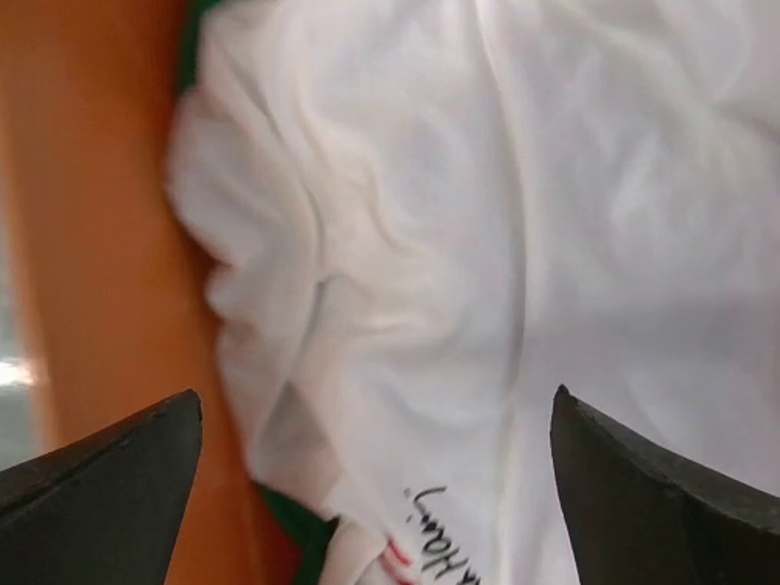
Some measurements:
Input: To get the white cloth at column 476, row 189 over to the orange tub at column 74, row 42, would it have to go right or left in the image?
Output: Left
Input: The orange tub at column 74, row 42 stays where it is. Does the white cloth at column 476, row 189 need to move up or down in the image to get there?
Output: Up
